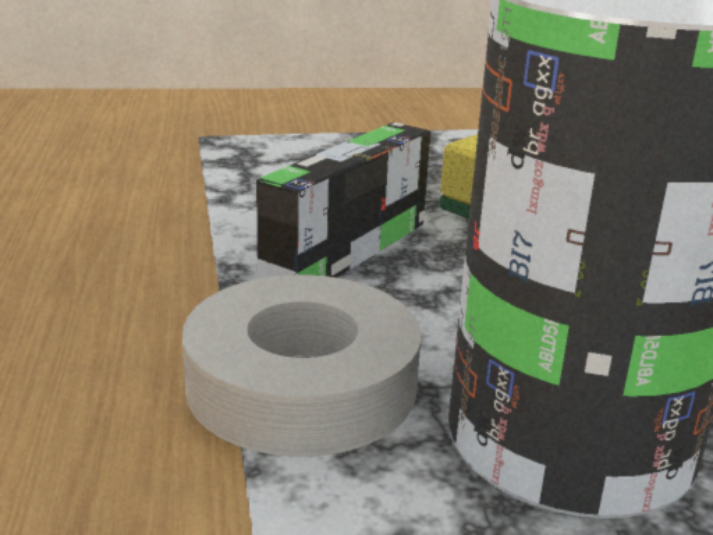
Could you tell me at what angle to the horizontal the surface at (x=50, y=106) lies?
0°.

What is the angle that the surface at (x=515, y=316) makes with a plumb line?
0°.

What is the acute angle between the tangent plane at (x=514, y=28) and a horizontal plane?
90°.

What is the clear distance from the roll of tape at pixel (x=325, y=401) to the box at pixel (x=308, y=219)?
1.6 cm.

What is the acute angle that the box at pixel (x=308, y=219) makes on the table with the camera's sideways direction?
56°.

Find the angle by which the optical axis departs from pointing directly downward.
64°.

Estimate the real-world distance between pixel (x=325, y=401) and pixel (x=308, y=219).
8.8 cm.

